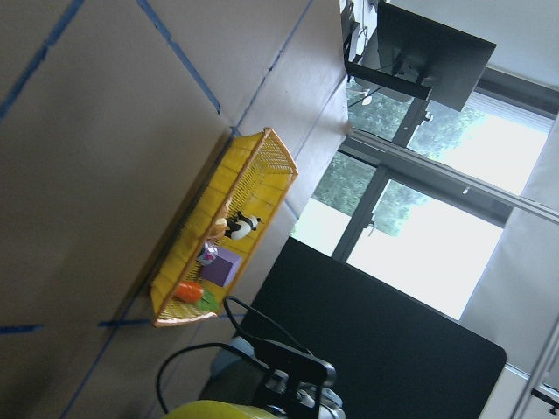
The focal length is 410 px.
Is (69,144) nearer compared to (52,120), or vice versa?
(52,120)

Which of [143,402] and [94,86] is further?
[143,402]

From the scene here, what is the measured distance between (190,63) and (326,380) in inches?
17.04

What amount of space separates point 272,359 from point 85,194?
295mm

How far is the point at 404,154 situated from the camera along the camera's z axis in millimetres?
1467

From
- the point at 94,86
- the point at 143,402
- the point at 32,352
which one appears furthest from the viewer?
the point at 143,402

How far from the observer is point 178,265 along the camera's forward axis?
2.300 feet

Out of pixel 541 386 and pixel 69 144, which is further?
pixel 541 386

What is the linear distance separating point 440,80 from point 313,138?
18.49 inches

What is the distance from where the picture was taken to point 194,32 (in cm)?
52.9

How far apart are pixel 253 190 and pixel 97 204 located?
463 mm

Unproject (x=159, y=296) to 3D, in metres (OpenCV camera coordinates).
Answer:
(-0.205, 0.150, 0.695)

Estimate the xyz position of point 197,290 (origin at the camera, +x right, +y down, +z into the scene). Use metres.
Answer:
(-0.167, 0.165, 0.824)

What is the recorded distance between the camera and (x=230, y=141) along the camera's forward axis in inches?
29.59

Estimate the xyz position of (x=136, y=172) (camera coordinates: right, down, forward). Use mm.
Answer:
(-194, -50, 551)

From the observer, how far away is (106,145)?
48.0cm

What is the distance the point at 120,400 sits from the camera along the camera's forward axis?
0.820 meters

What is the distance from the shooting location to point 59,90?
1.287ft

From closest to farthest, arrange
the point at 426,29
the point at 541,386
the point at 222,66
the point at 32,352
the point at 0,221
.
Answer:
the point at 0,221, the point at 32,352, the point at 222,66, the point at 426,29, the point at 541,386

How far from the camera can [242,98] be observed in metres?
0.721

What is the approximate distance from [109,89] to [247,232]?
49.0 cm

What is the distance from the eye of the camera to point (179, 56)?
524 mm

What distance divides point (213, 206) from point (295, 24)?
378 mm
